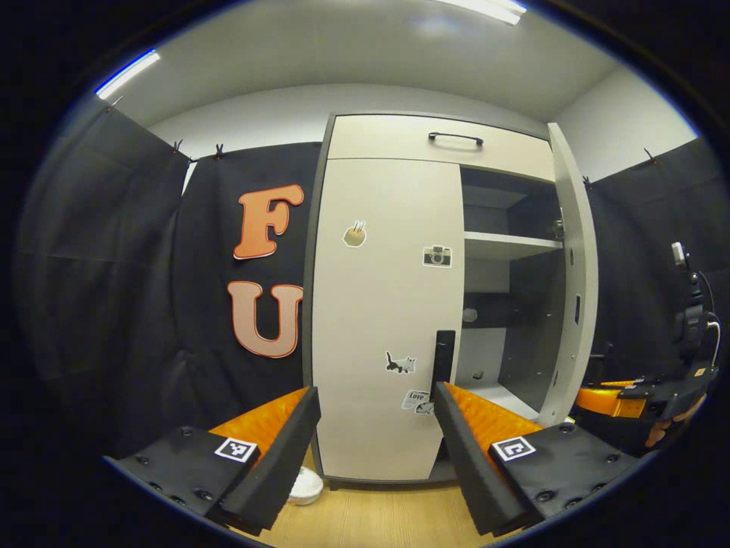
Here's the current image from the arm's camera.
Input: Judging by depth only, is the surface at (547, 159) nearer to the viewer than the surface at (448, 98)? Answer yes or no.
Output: yes
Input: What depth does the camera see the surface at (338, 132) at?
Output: roughly 44.4 cm
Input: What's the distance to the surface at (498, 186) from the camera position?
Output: roughly 48.5 cm
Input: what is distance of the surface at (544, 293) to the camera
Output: roughly 46.3 cm
